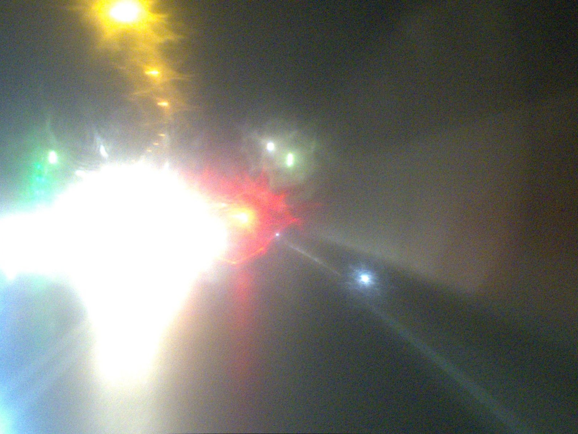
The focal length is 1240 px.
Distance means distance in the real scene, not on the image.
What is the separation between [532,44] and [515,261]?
8.94 ft

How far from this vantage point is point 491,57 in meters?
17.2

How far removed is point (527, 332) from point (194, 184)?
16.5m

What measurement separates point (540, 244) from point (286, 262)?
46.3 ft

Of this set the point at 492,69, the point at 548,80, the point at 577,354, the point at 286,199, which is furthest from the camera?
the point at 286,199

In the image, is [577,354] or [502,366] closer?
[502,366]

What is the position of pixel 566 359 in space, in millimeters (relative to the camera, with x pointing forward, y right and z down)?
(11551, 2582, 1315)

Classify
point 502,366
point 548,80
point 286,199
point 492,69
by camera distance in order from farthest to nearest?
point 286,199
point 492,69
point 548,80
point 502,366

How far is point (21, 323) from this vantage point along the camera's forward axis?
13.0 m

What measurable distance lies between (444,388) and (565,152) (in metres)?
4.49

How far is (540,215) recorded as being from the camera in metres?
14.7

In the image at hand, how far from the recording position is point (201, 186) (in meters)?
28.9

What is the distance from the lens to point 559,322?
13.4 metres

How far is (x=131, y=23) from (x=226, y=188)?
20.7 ft

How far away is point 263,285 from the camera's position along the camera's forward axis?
95.3 feet

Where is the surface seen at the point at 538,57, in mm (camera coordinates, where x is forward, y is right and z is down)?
(14824, 2981, -1890)

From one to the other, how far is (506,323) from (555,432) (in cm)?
646

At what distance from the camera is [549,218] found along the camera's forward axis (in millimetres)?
14017

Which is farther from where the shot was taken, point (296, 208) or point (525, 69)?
point (296, 208)

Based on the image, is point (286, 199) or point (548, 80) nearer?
point (548, 80)

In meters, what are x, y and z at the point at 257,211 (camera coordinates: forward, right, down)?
(28.88, -0.75, -0.14)

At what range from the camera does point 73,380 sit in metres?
10.7

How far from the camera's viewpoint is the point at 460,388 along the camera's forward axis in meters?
10.3
